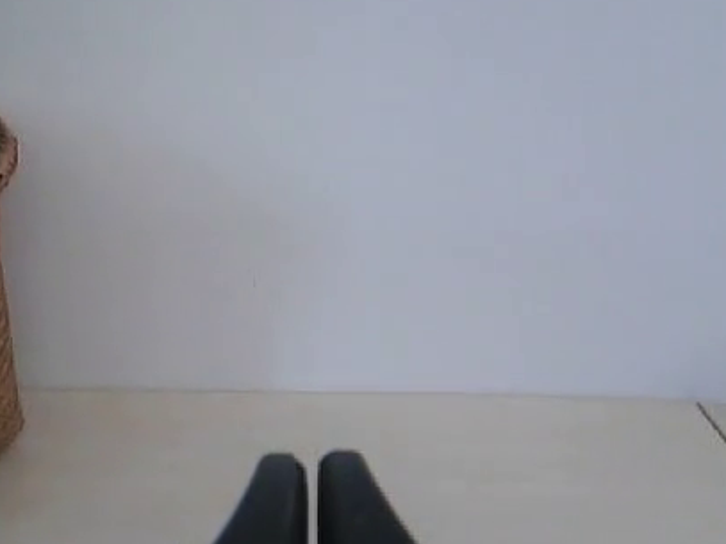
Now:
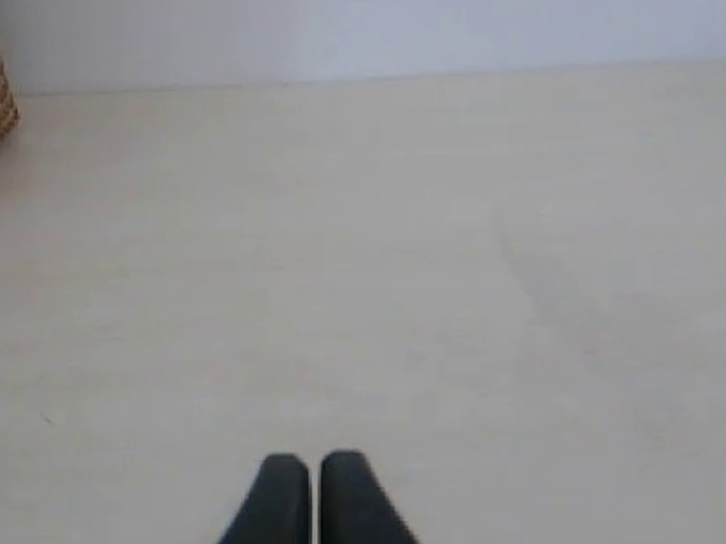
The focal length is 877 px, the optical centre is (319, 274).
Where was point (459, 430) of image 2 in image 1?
out of view
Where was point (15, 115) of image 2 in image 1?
[21, 423]
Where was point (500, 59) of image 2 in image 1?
[459, 381]
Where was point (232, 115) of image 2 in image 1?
[218, 424]
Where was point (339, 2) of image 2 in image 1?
[320, 329]
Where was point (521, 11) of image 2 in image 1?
[478, 345]
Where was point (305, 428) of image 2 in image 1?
out of view
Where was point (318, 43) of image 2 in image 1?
[299, 360]
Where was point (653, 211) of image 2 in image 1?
out of view
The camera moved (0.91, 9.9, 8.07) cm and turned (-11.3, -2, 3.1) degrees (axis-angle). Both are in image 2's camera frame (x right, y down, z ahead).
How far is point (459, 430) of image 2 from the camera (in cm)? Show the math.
In image 1: out of view, so can't triangulate
Depth by eye ~ 36.7 cm
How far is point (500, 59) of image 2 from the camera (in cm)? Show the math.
In image 1: (459, 381)
Lens distortion: small
Corrected for the turn = (459, 381) rotated by (11.3, 2, -3.1) degrees = (491, 199)
Shift in y = 199 - 59 = 140 px
Pixels from centre = 199 - 274 = -75 px
Depth = (focal length * move down - pixels from centre * move ahead) / shift = (877 * 9.9 - (-75) * 8.07) / 140 = (8682.3 - (-605.25)) / 140 = 9287.55 / 140 = 66.3 cm
